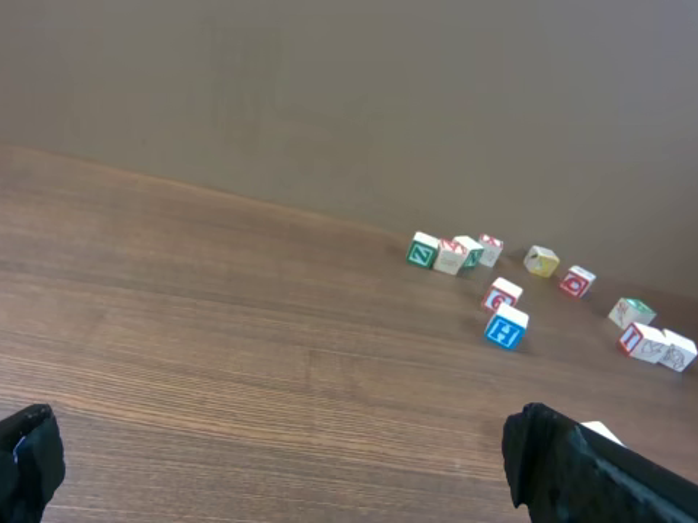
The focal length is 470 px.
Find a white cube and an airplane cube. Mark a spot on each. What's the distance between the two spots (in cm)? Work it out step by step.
White cube: pixel (682, 347), depth ≈ 50.3 cm
Airplane cube: pixel (508, 326), depth ≈ 45.8 cm
Gap across the image ≈ 21.3 cm
Depth gap = 50.3 − 45.8 = 4.5 cm
Straight-line distance = √(gap across the image² + depth gap²) = √(21.3² + 4.5²) = 21.8 cm
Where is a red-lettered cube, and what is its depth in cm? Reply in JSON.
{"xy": [578, 281], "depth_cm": 60.7}
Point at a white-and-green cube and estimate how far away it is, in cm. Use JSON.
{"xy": [423, 249], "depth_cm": 56.7}
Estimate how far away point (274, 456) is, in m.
0.288
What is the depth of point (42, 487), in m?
0.089
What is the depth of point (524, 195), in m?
0.631
